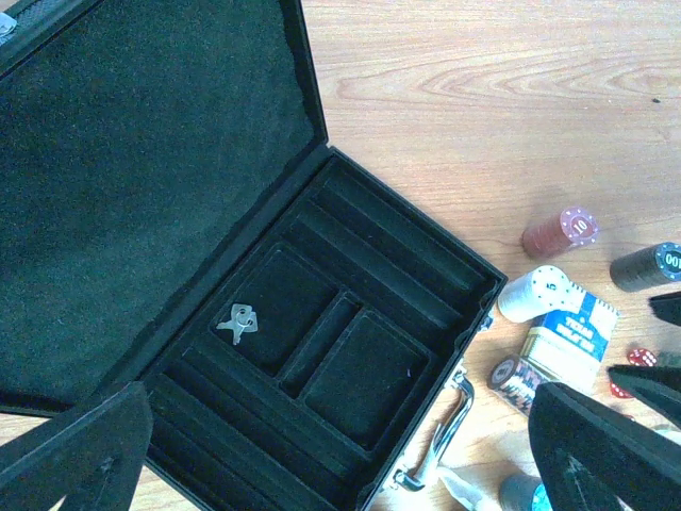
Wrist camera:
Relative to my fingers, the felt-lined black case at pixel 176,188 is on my left.
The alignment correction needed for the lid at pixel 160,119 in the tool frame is ten centimetres to the left and four centimetres up.
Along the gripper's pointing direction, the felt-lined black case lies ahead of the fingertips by twenty centimetres.
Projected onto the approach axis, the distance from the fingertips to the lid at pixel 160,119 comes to seventeen centimetres.
